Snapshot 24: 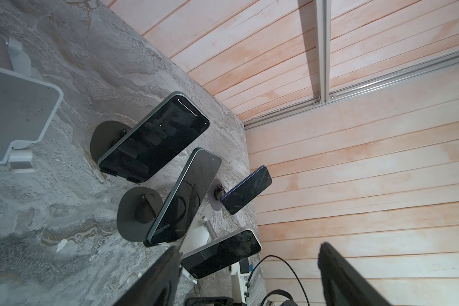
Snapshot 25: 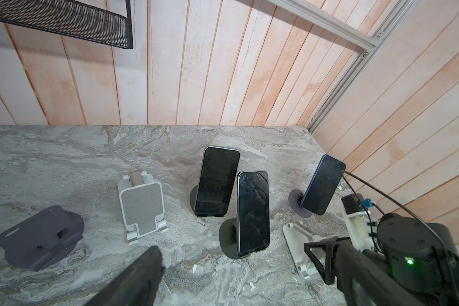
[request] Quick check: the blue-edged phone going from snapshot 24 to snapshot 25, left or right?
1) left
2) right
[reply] 2
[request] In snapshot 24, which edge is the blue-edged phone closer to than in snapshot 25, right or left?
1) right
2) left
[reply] 2
